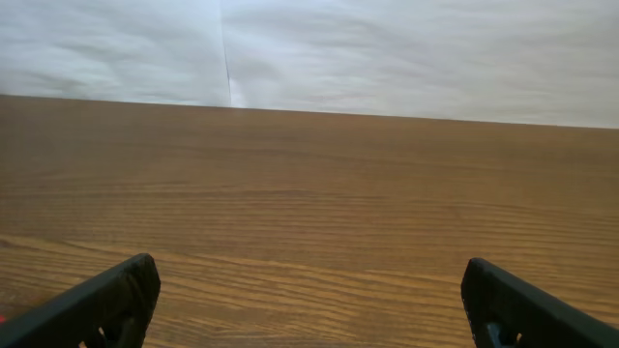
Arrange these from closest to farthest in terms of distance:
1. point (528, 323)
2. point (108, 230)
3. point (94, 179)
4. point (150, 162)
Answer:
point (528, 323), point (108, 230), point (94, 179), point (150, 162)

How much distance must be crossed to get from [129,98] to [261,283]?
574mm

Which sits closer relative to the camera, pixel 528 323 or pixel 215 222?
pixel 528 323

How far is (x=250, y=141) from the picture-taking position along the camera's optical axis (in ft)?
1.747

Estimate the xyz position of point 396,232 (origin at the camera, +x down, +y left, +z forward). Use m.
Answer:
(0.062, -0.099, 0.355)

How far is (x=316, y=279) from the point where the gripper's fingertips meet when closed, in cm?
21.2

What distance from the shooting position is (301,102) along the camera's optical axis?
633 mm

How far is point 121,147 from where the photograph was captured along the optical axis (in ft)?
1.686

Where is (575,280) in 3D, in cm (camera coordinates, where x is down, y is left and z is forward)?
(9.9, -25.8, 30.2)

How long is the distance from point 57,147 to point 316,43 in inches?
18.40

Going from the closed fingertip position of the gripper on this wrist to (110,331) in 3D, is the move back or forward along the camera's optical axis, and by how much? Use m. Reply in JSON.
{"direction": "back", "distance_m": 0.019}

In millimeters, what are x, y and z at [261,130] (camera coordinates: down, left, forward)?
(-85, 83, 567)

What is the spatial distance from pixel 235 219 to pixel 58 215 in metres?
0.214

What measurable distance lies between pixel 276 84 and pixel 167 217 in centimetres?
34.8

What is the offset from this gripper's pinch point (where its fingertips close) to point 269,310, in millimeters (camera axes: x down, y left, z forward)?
(85, 34, 174)

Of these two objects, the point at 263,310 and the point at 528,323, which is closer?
the point at 528,323

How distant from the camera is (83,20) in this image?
1.938ft

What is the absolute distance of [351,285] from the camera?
0.295 meters

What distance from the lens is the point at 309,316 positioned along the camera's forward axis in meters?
0.268

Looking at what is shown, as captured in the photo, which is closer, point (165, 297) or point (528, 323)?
point (528, 323)

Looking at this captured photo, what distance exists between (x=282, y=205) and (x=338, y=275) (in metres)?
0.122

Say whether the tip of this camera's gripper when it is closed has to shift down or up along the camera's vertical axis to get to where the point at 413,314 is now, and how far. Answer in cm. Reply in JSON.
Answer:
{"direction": "down", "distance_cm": 8.8}

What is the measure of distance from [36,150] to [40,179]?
101 millimetres

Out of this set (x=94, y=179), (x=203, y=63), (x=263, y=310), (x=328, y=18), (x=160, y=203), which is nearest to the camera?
(x=263, y=310)

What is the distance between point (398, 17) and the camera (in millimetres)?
524

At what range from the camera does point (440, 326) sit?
0.262 m

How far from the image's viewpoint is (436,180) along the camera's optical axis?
0.441 metres
